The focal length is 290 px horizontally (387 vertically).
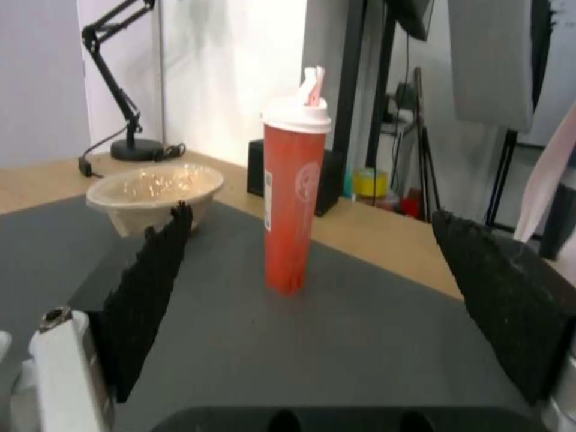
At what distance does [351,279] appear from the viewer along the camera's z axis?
462mm

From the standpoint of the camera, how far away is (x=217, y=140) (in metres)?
0.957

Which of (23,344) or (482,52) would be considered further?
(482,52)

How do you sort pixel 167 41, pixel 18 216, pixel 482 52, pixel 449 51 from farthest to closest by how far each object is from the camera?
pixel 449 51, pixel 482 52, pixel 167 41, pixel 18 216

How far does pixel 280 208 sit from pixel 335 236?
9.92 inches

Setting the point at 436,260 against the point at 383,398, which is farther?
the point at 436,260

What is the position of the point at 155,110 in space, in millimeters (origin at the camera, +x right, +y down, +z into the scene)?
(-470, -280, 1030)

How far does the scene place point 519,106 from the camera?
4.508 feet

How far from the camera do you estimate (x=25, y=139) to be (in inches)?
40.12

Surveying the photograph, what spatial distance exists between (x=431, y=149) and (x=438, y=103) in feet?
0.953

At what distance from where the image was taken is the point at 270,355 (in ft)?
1.083

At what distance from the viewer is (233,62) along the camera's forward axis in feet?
2.852

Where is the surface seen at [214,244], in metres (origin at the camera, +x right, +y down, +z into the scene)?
(-0.128, 0.038, 0.507)

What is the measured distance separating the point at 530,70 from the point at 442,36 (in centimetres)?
119.9

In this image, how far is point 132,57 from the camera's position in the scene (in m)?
1.017

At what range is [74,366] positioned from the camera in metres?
0.062

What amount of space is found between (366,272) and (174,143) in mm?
842

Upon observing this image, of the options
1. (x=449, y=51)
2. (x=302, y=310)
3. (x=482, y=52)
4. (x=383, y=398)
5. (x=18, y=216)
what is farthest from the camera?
(x=449, y=51)

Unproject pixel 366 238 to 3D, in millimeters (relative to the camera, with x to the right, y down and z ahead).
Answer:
(160, 36, 597)

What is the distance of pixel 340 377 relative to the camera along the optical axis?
317mm

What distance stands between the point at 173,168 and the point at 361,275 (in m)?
0.376

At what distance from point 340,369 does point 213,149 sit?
775 millimetres

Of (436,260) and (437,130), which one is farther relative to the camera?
(437,130)
